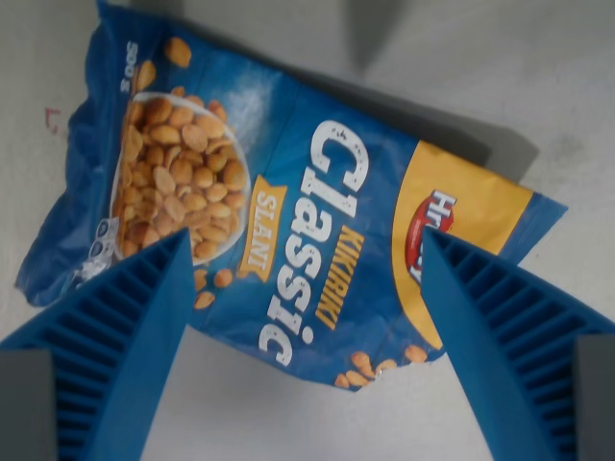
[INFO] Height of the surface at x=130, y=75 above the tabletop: 26 mm
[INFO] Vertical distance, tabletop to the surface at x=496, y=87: 0 mm
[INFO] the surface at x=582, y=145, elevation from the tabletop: 0 mm
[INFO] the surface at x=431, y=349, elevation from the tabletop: 36 mm
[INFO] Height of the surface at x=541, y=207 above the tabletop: 35 mm
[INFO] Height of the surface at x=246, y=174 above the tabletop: 15 mm
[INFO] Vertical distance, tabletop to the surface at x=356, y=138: 20 mm
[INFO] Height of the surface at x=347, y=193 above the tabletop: 21 mm
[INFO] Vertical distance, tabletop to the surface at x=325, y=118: 16 mm
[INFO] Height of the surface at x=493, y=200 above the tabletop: 33 mm
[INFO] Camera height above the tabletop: 278 mm
